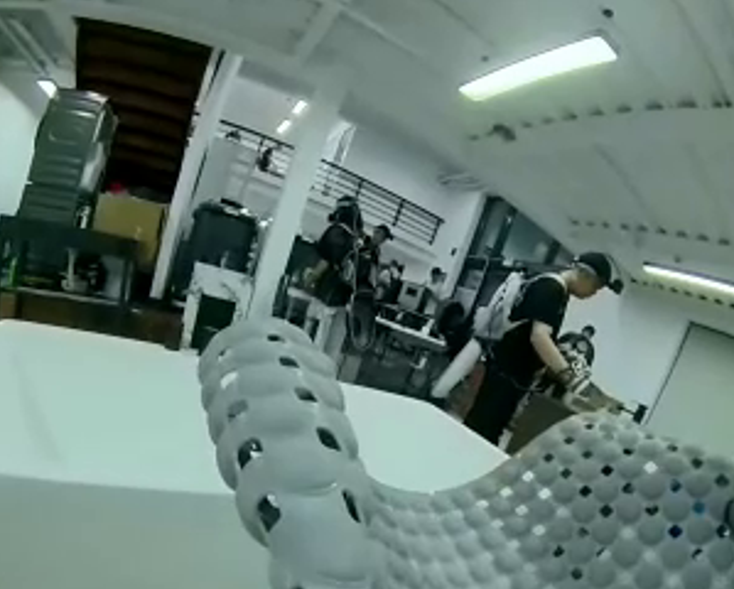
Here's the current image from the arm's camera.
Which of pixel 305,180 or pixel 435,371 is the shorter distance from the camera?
Pixel 305,180

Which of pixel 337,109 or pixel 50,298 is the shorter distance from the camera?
Pixel 50,298

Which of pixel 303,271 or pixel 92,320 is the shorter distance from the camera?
Pixel 92,320

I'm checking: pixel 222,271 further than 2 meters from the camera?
Yes

